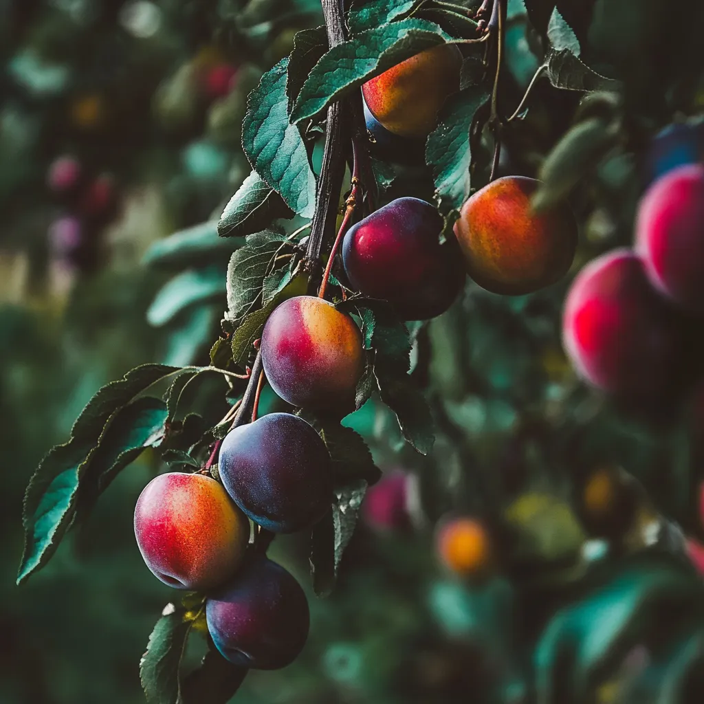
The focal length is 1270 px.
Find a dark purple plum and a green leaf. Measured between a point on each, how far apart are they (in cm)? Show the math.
Dark purple plum: pixel (404, 258), depth ≈ 47.3 cm
Green leaf: pixel (71, 465), depth ≈ 50.2 cm
Difference in the image plane ≈ 15.2 cm
Depth difference = 50.2 − 47.3 = 2.9 cm
Straight-line distance = √(difference in the image plane² + depth difference²) = √(15.2² + 2.9²) = 15.5 cm
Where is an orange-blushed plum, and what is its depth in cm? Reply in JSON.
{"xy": [620, 328], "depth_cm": 47.5}
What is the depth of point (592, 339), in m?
0.49
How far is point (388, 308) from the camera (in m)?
0.48
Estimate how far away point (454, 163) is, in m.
0.47
